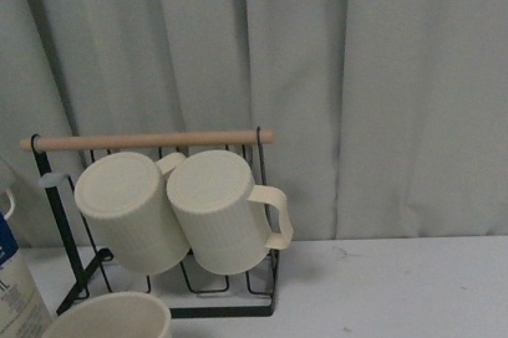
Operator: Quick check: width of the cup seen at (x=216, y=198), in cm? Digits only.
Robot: 8.8
